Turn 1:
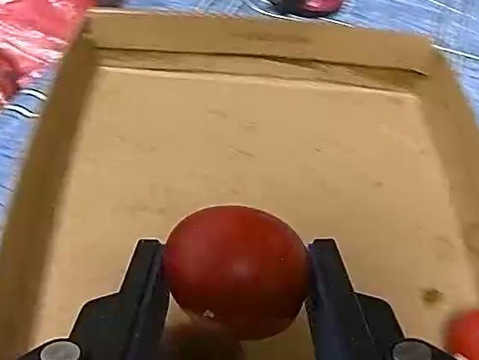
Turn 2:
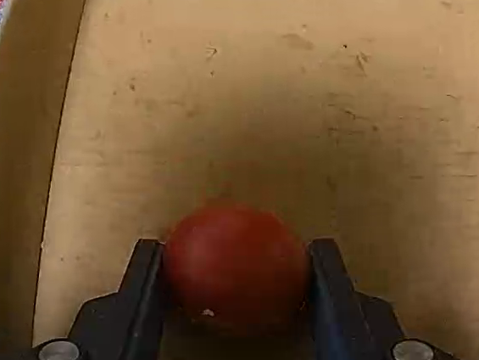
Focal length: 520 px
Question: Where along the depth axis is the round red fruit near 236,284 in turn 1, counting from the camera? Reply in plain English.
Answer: Depth: 101mm.

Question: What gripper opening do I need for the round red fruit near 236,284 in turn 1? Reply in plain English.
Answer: 33mm or so.

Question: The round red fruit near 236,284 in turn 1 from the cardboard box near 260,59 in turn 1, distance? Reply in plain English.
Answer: I get 204mm.

